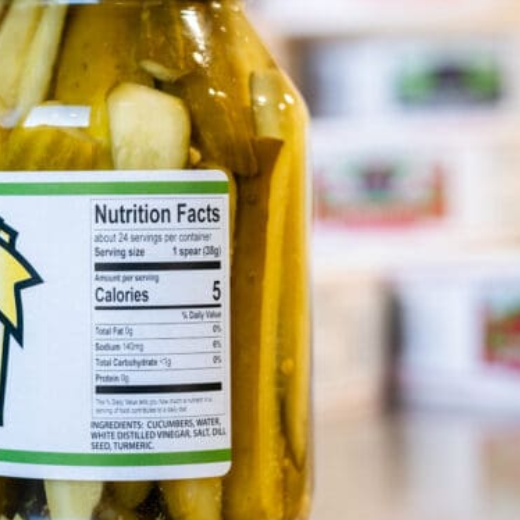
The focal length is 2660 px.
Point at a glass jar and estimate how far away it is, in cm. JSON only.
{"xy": [117, 259], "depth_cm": 65.7}
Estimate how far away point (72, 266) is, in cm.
65.7
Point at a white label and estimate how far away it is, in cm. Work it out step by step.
Position in the image: (81, 324)
Edge pixels: (20, 174), (142, 477)
Apparent span = sqrt((142 - 20)**2 + (477 - 174)**2) = 327 px
Real span ~ 8.1 cm
Depth = focal length * real span / apparent span = 2660 * 8.1 / 327 = 65.9 cm
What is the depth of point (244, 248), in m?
0.677
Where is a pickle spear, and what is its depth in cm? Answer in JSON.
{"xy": [257, 346], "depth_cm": 68.0}
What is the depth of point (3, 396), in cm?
66.4
